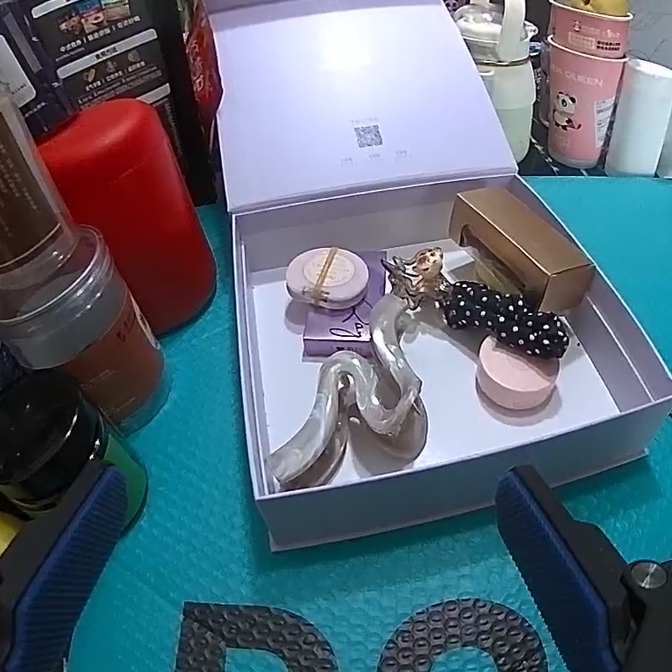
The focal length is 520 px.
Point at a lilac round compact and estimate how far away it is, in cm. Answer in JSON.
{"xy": [327, 277], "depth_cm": 34.5}
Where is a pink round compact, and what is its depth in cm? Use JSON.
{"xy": [517, 382], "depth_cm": 27.7}
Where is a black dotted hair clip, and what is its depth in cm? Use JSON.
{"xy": [509, 319], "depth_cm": 28.8}
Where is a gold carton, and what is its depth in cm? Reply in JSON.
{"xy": [521, 250], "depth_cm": 29.3}
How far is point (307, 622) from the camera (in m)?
0.220
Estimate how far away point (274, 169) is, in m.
0.369
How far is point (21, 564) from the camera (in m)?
0.074
